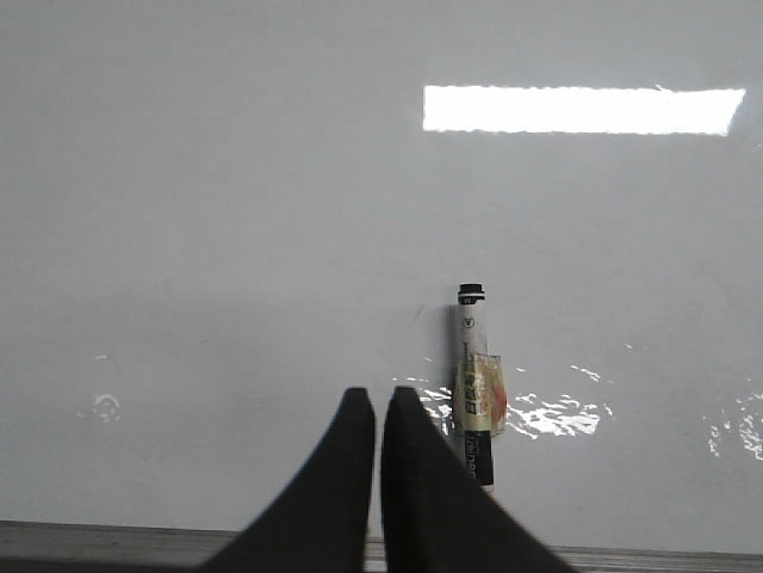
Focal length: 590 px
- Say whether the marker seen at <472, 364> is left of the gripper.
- Nope
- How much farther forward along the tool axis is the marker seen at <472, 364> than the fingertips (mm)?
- 183 mm
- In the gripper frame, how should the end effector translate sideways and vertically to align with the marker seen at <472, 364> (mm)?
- Right: 52 mm / down: 93 mm
